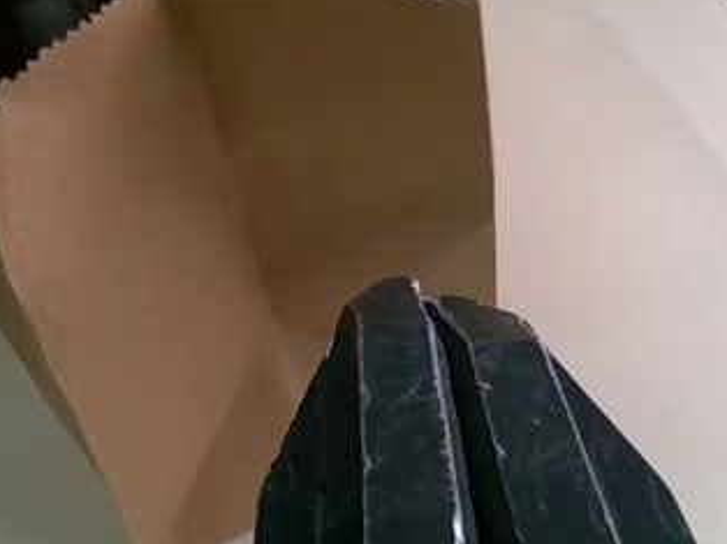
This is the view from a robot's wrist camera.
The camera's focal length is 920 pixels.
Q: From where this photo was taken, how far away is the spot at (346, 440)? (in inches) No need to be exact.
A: About 3in.
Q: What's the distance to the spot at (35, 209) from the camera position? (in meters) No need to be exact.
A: Roughly 0.12m from the viewpoint.
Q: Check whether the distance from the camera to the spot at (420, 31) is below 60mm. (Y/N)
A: N
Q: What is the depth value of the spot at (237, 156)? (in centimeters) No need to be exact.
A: 17cm, roughly.
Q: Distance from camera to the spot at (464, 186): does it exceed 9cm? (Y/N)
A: Y
